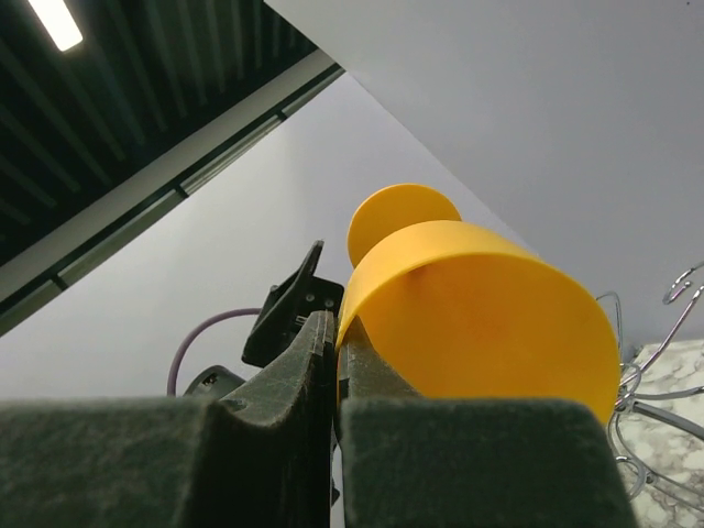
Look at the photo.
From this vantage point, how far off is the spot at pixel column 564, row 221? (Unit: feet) 2.9 feet
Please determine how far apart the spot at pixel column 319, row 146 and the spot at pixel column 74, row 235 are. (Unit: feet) 7.6 feet
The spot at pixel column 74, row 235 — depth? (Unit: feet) 8.6 feet
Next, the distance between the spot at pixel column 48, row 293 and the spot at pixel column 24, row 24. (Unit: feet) 4.7 feet
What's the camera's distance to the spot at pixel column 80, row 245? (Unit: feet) 8.6 feet
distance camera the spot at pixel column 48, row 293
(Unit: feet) 8.2 feet
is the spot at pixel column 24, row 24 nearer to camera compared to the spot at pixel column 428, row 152 No
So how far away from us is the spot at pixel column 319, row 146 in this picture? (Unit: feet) 3.2 feet
